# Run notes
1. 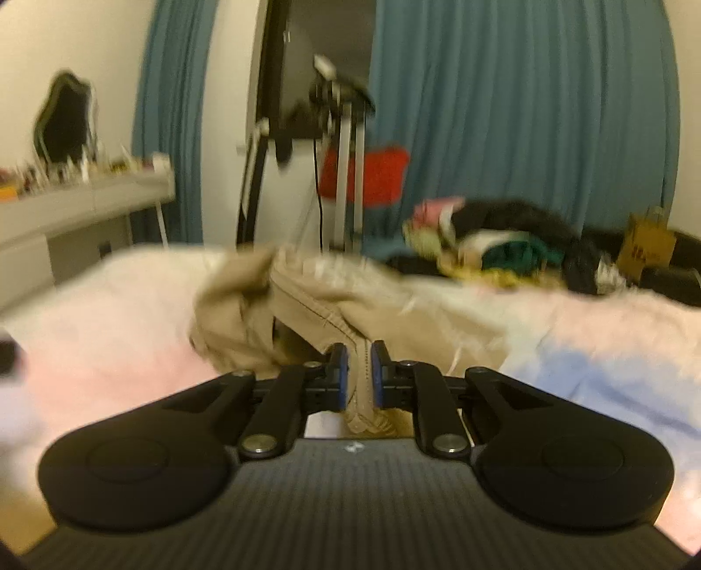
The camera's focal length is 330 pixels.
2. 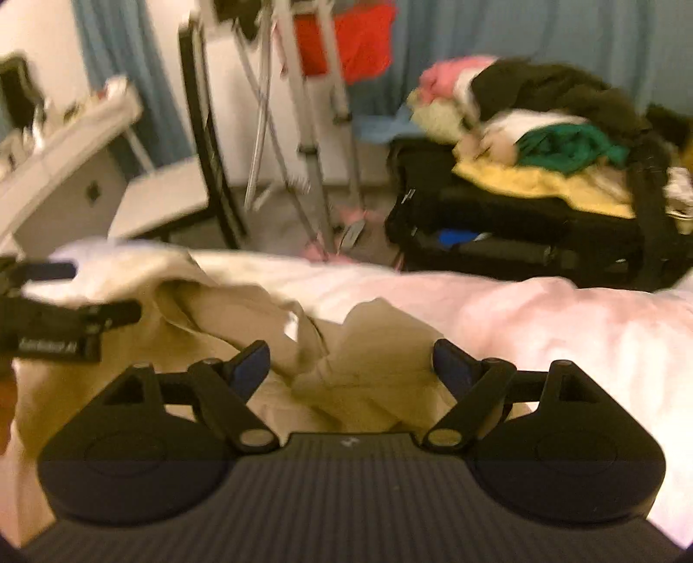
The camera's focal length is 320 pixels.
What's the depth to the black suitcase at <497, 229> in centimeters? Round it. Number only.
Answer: 57
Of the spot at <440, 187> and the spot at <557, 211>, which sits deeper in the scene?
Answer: spot at <440, 187>
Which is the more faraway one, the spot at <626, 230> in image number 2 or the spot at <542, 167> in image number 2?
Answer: spot at <542, 167> in image number 2
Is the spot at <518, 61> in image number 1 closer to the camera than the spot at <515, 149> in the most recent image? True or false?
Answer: false
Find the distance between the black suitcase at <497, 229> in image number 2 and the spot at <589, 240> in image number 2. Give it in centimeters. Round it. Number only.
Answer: 19
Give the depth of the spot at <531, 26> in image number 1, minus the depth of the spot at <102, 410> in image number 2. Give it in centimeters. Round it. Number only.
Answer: 89
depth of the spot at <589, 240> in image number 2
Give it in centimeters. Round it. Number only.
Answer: 48
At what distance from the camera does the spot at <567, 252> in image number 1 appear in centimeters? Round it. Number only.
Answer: 86
